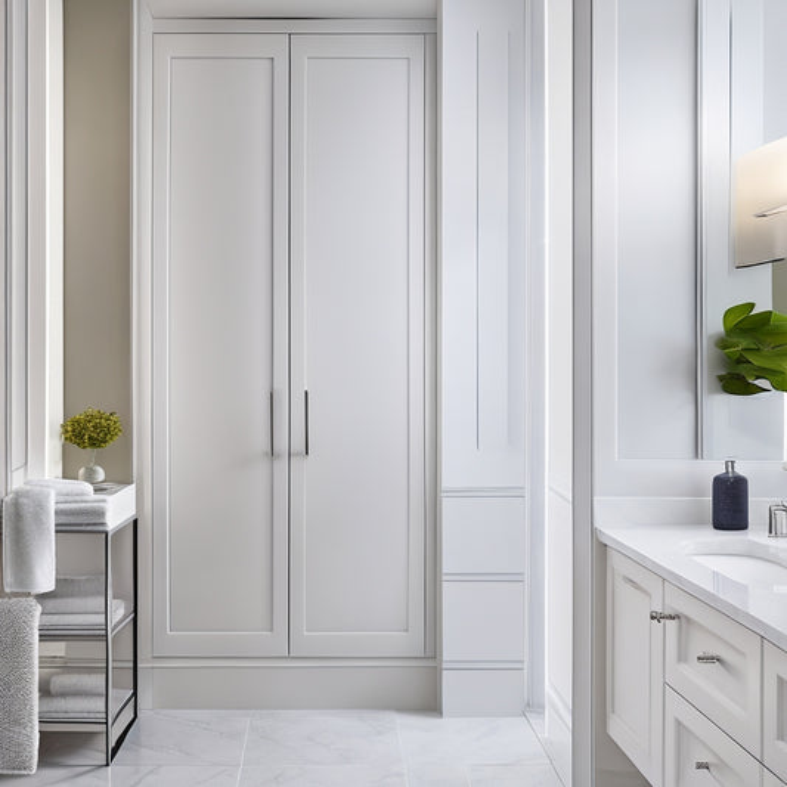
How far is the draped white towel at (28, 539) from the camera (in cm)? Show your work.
Endpoints: (28, 485), (27, 594)
True span ≈ 31.7 cm
Span in the image = √((28 - 27)² + (594 - 485)²) = 109 px
Focal length ≈ 920 px
Depth = focal length × true span / span in the image = 920 × 31.7 / 109 = 267.6 cm
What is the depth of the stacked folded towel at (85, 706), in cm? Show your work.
Endpoints: (38, 706), (127, 700)
True span ≈ 27.6 cm
Span in the image = √((127 - 38)² + (706 - 700)²) = 89 px
Depth = focal length × true span / span in the image = 920 × 27.6 / 89 = 285.3 cm
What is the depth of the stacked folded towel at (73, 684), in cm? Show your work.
Endpoints: (48, 684), (105, 684)
True span ≈ 17.8 cm
Span in the image = 105 - 48 = 57 px
Depth = focal length × true span / span in the image = 920 × 17.8 / 57 = 287.3 cm
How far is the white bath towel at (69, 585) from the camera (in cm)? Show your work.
Endpoints: (42, 595), (103, 593)
True span ≈ 19.7 cm
Span in the image = √((103 - 42)² + (595 - 593)²) = 61 px
Depth = focal length × true span / span in the image = 920 × 19.7 / 61 = 297.1 cm
